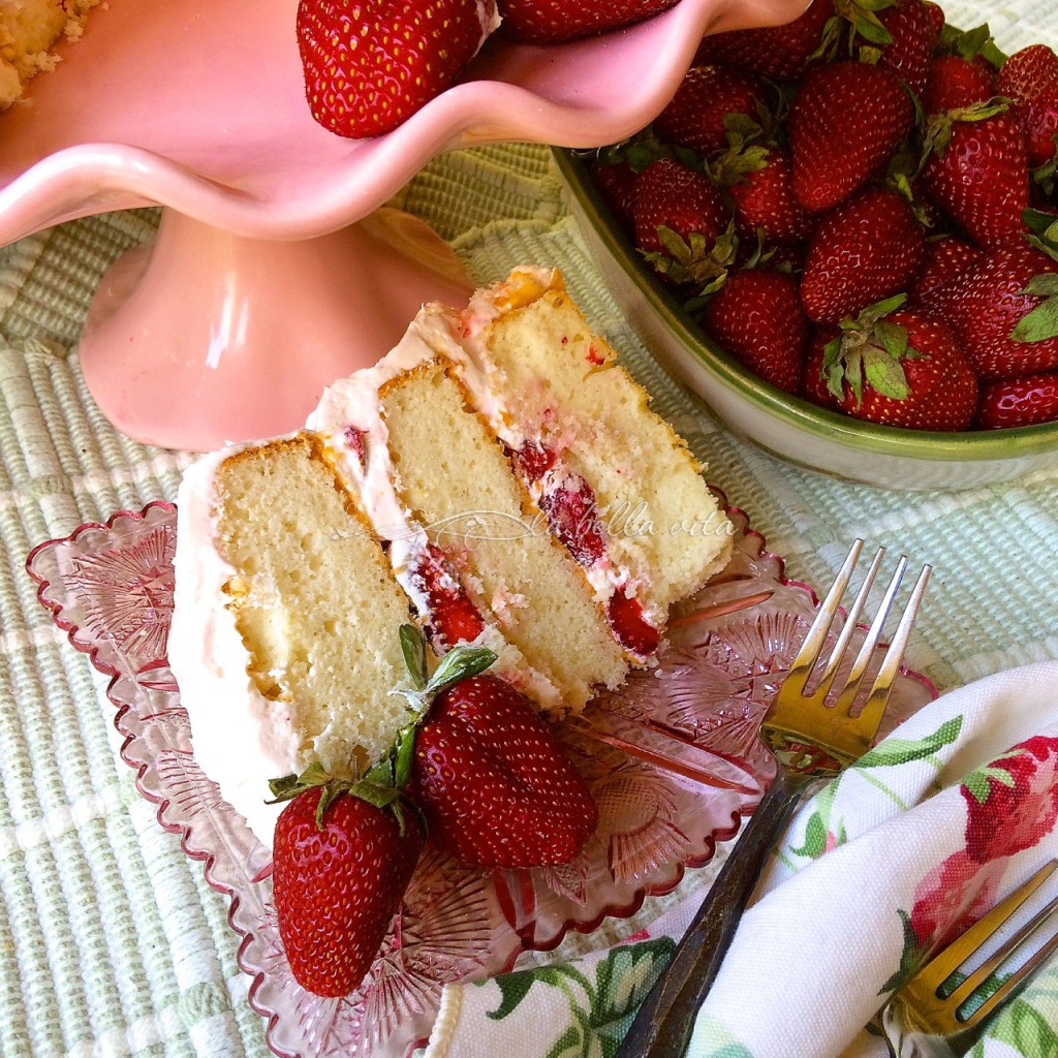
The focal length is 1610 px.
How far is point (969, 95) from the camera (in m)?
0.395
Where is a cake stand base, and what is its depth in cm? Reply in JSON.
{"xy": [251, 322], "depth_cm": 39.0}
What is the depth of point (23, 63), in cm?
32.9
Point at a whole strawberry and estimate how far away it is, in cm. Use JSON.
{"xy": [338, 879], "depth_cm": 29.1}
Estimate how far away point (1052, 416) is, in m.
0.384
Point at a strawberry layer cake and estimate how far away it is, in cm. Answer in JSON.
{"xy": [432, 538], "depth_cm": 34.3}
